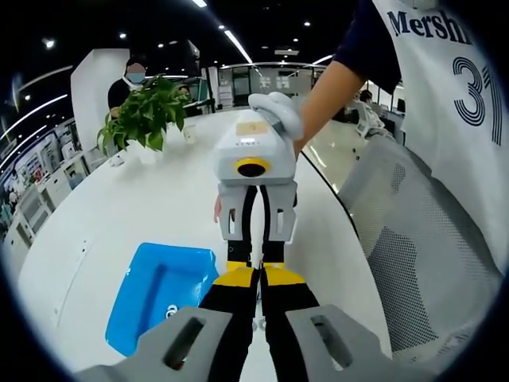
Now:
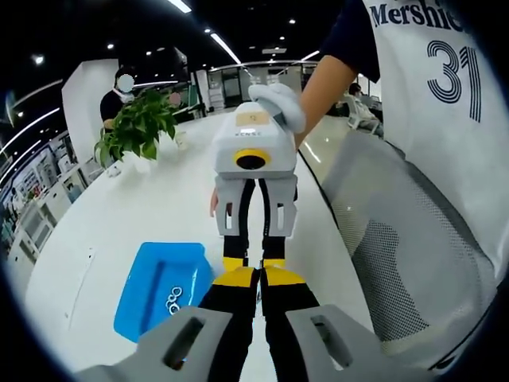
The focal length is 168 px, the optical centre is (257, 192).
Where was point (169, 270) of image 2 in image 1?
[170, 276]
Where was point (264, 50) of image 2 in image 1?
[276, 51]
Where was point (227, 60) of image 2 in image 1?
[239, 59]
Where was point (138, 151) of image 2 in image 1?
[144, 141]
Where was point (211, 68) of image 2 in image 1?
[222, 66]
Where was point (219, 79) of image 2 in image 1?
[229, 77]
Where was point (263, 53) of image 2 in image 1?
[275, 54]
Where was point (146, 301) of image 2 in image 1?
[143, 309]
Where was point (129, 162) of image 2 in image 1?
[133, 152]
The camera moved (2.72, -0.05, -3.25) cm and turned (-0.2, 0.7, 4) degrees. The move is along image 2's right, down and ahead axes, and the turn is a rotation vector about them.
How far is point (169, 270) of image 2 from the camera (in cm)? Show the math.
Same point in image 1: (170, 276)
Lens distortion: too large to triangulate
Depth by eye ≈ 23.8 cm
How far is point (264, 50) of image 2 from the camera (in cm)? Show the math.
Same point in image 1: (276, 51)
Lens distortion: too large to triangulate
Depth by eye ≈ 410.9 cm
